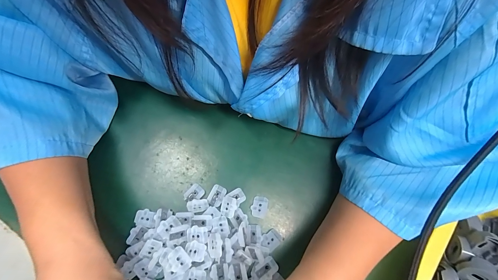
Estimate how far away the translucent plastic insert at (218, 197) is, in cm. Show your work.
Edge pixels: (221, 186), (211, 206)
Actual span ~ 2.4 cm
Span in the image = sqrt((221 - 211)**2 + (206 - 186)**2) = 22 px
Focal length ~ 230 px
Distance from the camera = focal length * actual span / span in the image = 230 * 2.4 / 22 = 25.1 cm
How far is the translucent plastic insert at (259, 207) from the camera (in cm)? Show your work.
Edge pixels: (259, 196), (259, 218)
Actual span ~ 2.4 cm
Span in the image = 218 - 196 = 22 px
Distance from the camera = focal length * actual span / span in the image = 230 * 2.4 / 22 = 25.1 cm
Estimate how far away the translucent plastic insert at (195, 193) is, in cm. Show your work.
Edge pixels: (185, 201), (200, 186)
Actual span ~ 2.3 cm
Span in the image = sqrt((200 - 185)**2 + (201 - 186)**2) = 21 px
Distance from the camera = focal length * actual span / span in the image = 230 * 2.3 / 21 = 25.2 cm
